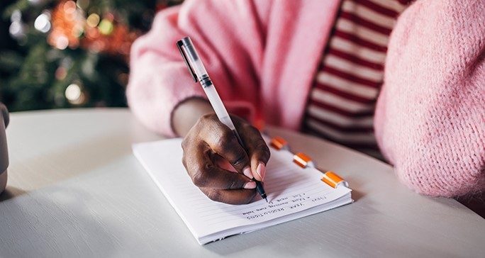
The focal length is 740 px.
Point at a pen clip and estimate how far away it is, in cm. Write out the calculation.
Pixel: (186, 60)
Opposite edges: (177, 41), (196, 81)
Size in the image = √((196 - 177)² + (81 - 41)²) = 44 px
Real size ≈ 3.7 cm
Depth = focal length · real size / size in the image = 740 · 3.7 / 44 = 62.2 cm
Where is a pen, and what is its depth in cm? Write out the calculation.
Pixel: (209, 92)
Opposite edges: (182, 38), (267, 200)
Size in the image = √((267 - 182)² + (200 - 38)²) = 183 px
Real size ≈ 15.2 cm
Depth = focal length · real size / size in the image = 740 · 15.2 / 183 = 61.5 cm
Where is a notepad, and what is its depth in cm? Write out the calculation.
Pixel: (247, 217)
Opposite edges: (156, 183), (349, 203)
Size in the image = √((349 - 156)² + (203 - 183)²) = 194 px
Real size ≈ 15.7 cm
Depth = focal length · real size / size in the image = 740 · 15.7 / 194 = 59.9 cm
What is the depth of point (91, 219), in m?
0.572
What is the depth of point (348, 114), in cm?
82.6
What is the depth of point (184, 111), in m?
0.709
